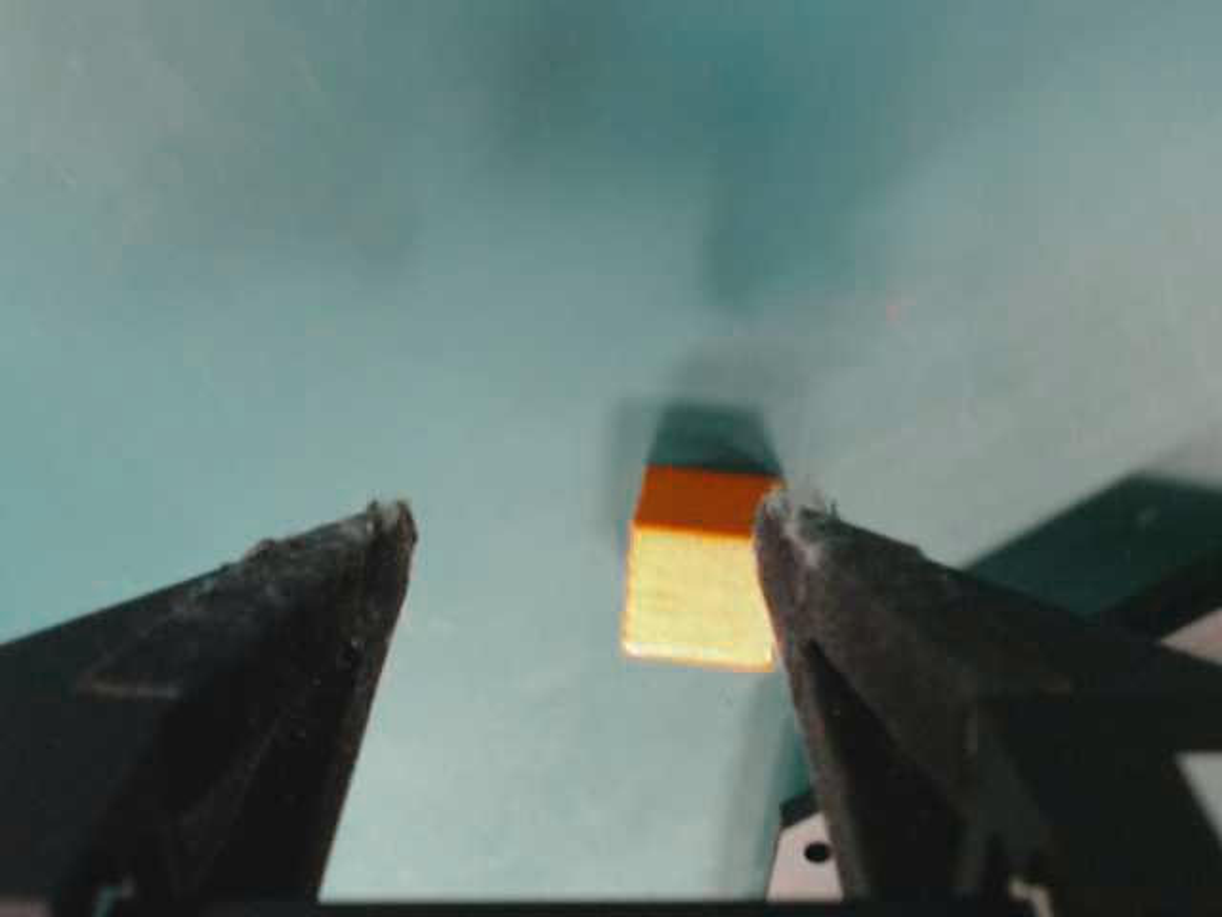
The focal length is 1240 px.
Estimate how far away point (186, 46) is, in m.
0.183
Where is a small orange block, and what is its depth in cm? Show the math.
Location: (694, 602)
Endpoints: (695, 663), (712, 473)
Apparent size = sqrt((712 - 695)**2 + (663 - 473)**2) = 191 px
Physical size ~ 3.1 cm
Depth = focal length * physical size / apparent size = 1240 * 3.1 / 191 = 20.1 cm
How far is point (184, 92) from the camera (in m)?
0.186
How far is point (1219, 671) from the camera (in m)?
0.090
